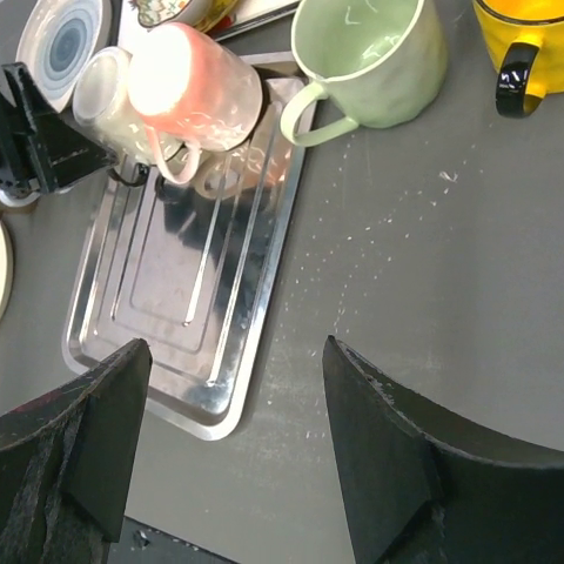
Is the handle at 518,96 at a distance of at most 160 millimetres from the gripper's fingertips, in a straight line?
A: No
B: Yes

A

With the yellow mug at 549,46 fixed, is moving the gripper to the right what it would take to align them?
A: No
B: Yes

B

